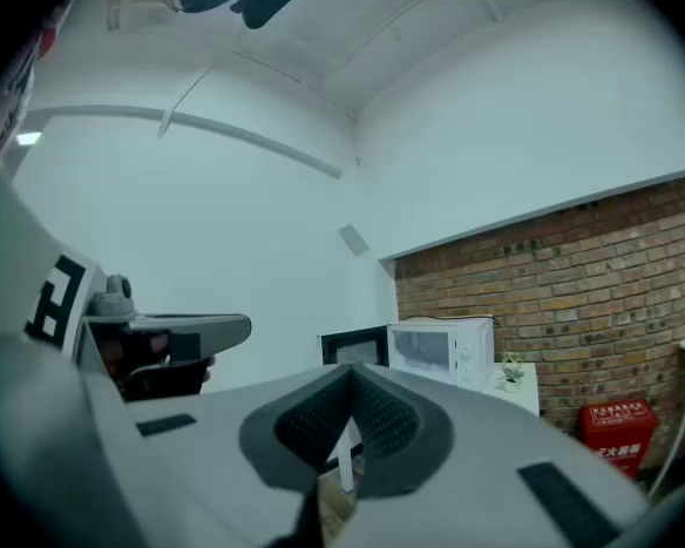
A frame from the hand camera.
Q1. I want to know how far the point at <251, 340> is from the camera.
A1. 77.7cm

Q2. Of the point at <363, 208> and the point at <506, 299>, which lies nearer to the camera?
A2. the point at <506, 299>

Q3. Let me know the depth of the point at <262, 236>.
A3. 90.8cm

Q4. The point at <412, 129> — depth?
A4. 99.3cm

